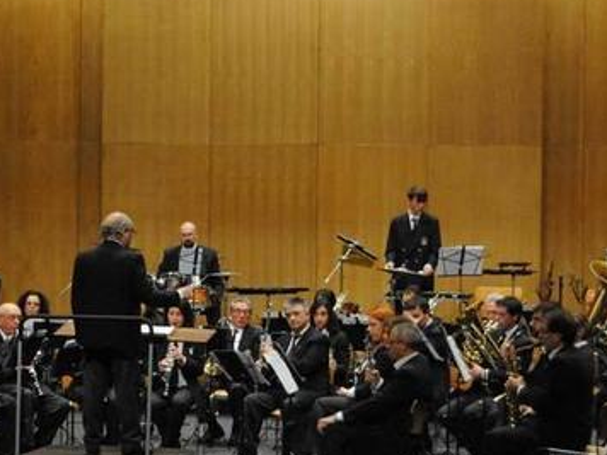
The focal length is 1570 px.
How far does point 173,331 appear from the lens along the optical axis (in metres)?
9.17

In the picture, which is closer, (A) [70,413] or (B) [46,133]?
(A) [70,413]

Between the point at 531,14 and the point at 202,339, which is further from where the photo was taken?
the point at 531,14

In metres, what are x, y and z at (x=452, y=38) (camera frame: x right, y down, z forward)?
(1.48, -1.89, 15.76)

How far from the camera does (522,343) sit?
10.5 metres

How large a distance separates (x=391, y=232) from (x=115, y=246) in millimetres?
5758

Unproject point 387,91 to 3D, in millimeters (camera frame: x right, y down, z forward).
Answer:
(844, -1370, 15831)

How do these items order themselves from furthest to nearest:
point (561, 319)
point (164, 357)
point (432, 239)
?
point (432, 239)
point (164, 357)
point (561, 319)

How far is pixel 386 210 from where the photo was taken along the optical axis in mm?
15808

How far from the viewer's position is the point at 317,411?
9798 mm

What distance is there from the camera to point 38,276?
16.2 metres

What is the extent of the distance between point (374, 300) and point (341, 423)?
697 centimetres

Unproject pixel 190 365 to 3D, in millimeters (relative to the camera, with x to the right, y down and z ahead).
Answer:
(-825, 1005, 11400)

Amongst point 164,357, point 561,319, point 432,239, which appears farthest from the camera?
point 432,239

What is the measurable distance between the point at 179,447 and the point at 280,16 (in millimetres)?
5930

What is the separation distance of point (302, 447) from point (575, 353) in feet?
6.08

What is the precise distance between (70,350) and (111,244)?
81cm

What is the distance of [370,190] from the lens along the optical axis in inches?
625

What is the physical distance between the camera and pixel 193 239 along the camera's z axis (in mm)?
14046

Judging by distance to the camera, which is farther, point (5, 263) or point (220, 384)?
point (5, 263)

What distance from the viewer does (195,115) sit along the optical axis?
1606 cm

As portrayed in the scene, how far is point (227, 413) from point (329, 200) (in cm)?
296

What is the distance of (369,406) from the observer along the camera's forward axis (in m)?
8.80
